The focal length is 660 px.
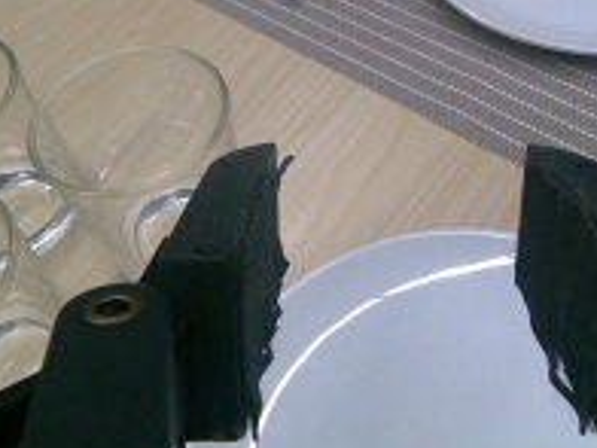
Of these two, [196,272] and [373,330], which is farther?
[373,330]

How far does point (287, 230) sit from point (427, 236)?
0.069 m

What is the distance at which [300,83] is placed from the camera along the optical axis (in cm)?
36.0

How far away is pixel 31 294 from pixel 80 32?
230 mm

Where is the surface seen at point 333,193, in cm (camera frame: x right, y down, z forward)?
(1.7, -1.5, 31.8)

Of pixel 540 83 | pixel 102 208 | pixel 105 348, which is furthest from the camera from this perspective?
pixel 540 83

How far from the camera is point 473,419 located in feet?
0.815

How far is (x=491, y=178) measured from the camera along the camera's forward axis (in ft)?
1.024

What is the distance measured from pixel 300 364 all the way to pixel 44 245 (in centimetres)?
13.9

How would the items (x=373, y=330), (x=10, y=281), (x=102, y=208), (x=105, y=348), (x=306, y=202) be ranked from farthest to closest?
(x=306, y=202), (x=373, y=330), (x=102, y=208), (x=10, y=281), (x=105, y=348)

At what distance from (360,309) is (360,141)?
0.100 m

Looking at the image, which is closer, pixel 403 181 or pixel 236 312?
pixel 236 312

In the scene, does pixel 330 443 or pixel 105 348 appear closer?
pixel 105 348

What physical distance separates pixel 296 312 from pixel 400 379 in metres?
0.048

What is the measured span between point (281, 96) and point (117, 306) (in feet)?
0.956

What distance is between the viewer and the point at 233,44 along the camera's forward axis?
383mm

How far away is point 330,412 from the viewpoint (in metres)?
0.254

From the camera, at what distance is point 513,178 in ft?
1.018

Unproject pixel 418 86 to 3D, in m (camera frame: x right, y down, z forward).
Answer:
(0.065, -0.074, 0.348)

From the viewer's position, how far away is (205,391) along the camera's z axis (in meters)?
0.082

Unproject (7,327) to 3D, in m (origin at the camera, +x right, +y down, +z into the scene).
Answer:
(-0.091, 0.032, 0.218)

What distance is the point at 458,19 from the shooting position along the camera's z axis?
1.227 ft

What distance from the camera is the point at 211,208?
3.48 inches
